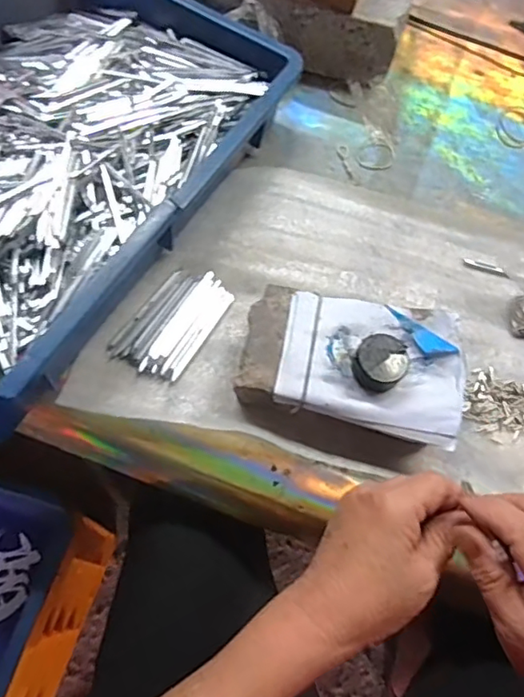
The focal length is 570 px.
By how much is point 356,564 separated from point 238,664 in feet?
0.247

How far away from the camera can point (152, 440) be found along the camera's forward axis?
442mm

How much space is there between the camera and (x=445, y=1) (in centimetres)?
65.6

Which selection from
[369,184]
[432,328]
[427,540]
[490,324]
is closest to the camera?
[427,540]

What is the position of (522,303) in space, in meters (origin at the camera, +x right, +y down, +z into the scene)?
(0.231, -0.040, 0.490)

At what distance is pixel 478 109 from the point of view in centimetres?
58.8

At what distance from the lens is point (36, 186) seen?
44.8cm

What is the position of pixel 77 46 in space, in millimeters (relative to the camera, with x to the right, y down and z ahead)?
(-173, -282, 514)

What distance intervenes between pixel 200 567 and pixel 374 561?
0.746 feet

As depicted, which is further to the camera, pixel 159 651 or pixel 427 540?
pixel 159 651

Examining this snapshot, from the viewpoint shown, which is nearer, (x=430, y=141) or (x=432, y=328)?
(x=432, y=328)

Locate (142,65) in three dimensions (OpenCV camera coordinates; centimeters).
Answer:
(-11.2, -26.6, 51.7)

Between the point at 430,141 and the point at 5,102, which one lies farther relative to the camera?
the point at 430,141

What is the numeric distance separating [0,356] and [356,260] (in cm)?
29.6

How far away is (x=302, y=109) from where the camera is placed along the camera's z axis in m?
0.572

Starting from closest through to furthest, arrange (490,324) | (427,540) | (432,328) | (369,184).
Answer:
(427,540) < (432,328) < (490,324) < (369,184)

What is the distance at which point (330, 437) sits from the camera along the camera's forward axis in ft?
1.457

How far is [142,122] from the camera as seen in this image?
48.8 cm

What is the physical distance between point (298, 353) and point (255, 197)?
164 millimetres

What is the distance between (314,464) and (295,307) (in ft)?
0.393

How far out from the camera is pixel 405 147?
1.854 ft

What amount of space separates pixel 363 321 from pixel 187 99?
0.261 m

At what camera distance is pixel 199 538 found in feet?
1.618
